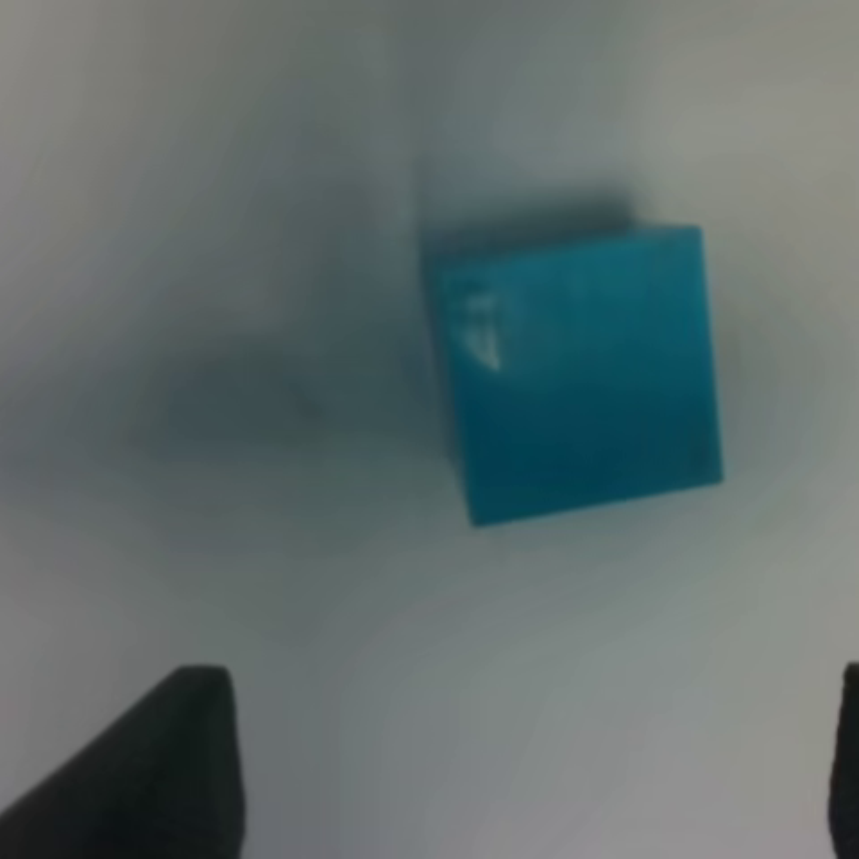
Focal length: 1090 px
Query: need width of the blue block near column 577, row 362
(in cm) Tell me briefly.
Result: I'd say 4.4 centimetres.
